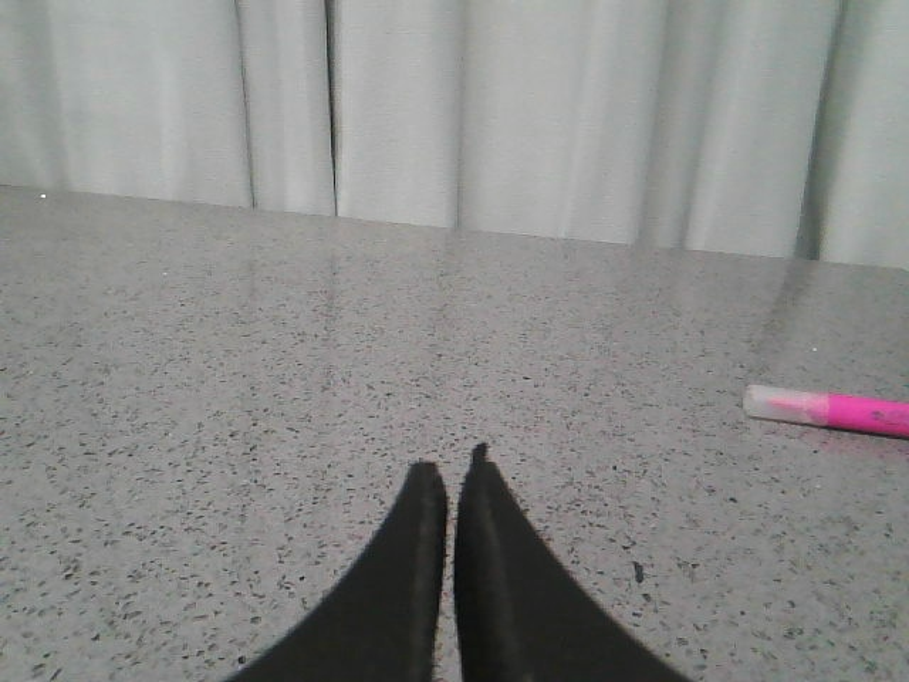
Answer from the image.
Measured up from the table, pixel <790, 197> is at 5.0 cm.
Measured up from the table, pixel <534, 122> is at 9.3 cm.
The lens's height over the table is 16.4 cm.
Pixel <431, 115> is 9.3 cm above the table.
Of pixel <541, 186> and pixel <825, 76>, pixel <541, 186> is lower.
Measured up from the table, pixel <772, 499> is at 0.0 cm.
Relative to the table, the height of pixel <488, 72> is 12.8 cm.
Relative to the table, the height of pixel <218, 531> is 0.0 cm.
